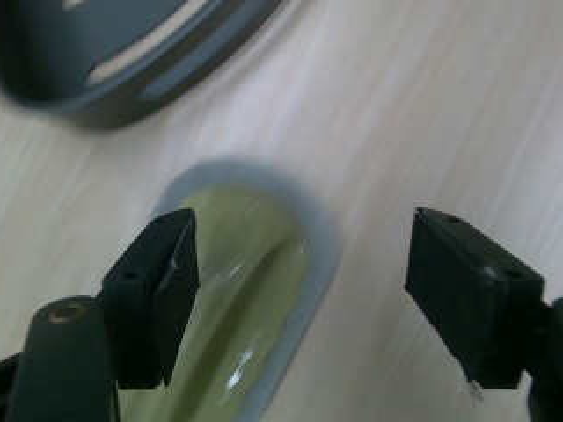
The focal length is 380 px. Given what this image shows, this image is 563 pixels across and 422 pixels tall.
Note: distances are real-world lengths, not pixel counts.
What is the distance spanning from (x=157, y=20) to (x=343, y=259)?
14.7 centimetres

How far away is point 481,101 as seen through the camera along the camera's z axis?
17.6cm

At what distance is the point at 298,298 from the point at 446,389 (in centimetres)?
7.9

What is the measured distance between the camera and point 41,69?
0.182 metres

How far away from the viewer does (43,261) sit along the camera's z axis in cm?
18.5

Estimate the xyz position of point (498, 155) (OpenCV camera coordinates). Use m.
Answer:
(0.098, -0.025, 0.176)

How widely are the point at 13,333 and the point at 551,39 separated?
0.956 ft

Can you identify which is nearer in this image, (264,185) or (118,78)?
(118,78)

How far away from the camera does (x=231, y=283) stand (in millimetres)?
168

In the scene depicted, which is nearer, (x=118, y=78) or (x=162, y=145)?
(x=118, y=78)

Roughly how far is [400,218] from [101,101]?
0.137 meters

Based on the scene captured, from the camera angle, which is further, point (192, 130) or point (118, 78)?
point (192, 130)

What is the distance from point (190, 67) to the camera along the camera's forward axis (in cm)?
16.6

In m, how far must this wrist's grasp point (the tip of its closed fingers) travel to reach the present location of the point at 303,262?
0.066

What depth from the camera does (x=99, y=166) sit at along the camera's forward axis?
0.602 feet

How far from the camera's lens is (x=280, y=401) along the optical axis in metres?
0.179

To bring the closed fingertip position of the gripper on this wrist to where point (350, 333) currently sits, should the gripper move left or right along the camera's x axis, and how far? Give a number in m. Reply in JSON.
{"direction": "right", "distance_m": 0.027}

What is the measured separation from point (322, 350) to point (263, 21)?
0.512 ft

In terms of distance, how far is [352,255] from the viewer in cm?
17.8

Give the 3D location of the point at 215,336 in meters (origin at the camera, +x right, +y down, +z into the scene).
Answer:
(-0.030, 0.056, 0.170)

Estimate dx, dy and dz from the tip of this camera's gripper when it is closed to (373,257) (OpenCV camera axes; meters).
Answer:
(0.037, 0.014, 0.064)

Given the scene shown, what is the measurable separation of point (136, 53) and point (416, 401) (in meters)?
0.213

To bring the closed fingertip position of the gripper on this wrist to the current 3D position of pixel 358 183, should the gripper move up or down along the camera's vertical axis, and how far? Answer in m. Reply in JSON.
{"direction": "up", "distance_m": 0.020}

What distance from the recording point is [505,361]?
2.86 inches

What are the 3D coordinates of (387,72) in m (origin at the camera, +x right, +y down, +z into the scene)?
(0.049, -0.064, 0.177)
